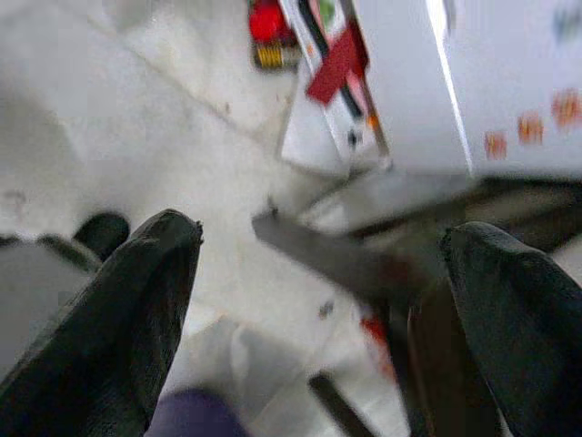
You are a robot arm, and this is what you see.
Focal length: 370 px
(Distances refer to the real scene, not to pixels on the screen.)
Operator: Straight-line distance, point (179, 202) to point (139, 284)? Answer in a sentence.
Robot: A straight line from point (179, 202) to point (139, 284) would be 23.0 in long.
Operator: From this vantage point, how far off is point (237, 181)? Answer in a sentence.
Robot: The distance from the camera to point (237, 181) is 25.5 in.
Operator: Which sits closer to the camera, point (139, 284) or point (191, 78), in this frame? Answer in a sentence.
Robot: Weighing point (139, 284) against point (191, 78) for camera distance, the nearer is point (139, 284).
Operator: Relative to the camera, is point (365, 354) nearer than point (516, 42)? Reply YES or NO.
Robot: NO
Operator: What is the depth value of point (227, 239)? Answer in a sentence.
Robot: The scene depth at point (227, 239) is 25.7 in.
